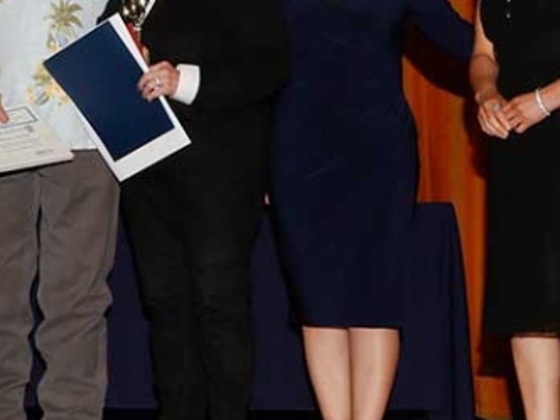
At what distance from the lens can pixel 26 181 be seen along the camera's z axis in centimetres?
447

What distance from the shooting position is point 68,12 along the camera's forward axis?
14.6ft

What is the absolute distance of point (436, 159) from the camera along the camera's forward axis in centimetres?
625

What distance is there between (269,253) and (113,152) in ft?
2.74

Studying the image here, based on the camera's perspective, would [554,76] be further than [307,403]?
No

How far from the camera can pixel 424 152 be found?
627cm

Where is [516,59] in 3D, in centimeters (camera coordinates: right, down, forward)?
(59, -37, 434)

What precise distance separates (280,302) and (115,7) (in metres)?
1.10

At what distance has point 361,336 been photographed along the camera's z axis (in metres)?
4.45

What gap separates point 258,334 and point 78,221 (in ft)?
2.68

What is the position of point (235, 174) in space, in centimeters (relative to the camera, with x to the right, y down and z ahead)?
(-11, -9, 433)

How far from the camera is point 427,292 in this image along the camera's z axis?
16.6ft

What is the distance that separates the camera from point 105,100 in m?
4.29

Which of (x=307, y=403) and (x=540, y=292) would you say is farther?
(x=307, y=403)

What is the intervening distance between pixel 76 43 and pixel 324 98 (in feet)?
2.09

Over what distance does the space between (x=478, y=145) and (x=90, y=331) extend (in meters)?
2.17

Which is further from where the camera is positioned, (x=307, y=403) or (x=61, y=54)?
(x=307, y=403)

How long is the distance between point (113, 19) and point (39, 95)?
374 mm

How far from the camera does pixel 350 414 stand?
4.51 m

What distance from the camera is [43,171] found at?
4.48 m

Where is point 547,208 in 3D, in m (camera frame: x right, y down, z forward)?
(0.65, -0.01, 4.31)
